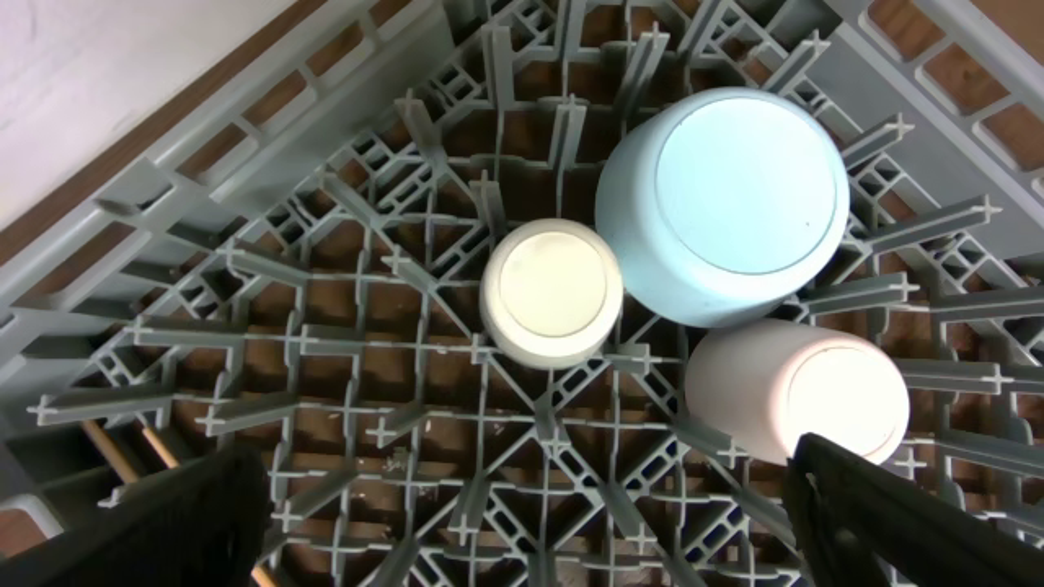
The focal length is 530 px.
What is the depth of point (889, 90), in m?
0.28
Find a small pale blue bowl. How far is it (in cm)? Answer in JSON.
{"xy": [723, 185], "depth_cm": 23.2}
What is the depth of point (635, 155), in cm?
24.2
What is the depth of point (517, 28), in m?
0.34
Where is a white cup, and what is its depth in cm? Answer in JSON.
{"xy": [788, 380], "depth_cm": 21.9}
